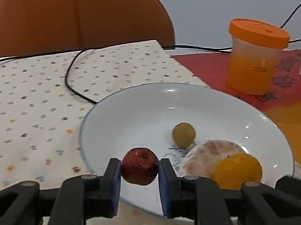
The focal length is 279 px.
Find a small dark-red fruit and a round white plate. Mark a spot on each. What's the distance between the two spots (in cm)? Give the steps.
Small dark-red fruit: pixel (140, 166), depth ≈ 14.0 cm
Round white plate: pixel (128, 107), depth ≈ 30.9 cm
Gap in the image plane ≈ 2.9 cm
Depth gap = 30.9 - 14.0 = 16.9 cm
Straight-line distance = √(gap in the image plane² + depth gap²) = √(2.9² + 16.9²) = 17.1 cm
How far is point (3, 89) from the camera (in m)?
0.371
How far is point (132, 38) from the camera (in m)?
0.702
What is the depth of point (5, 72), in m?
0.416
